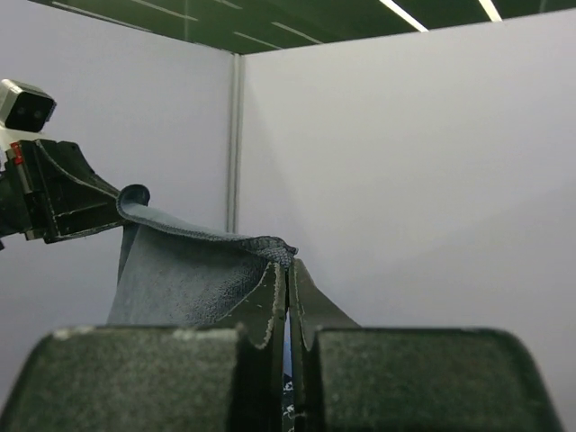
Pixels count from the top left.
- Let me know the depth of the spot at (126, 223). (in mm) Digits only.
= 347
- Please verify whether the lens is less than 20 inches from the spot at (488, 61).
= No
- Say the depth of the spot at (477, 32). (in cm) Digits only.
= 64.8
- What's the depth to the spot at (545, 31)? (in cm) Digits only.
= 58.5
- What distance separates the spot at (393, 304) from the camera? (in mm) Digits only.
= 812
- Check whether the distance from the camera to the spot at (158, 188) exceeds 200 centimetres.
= No
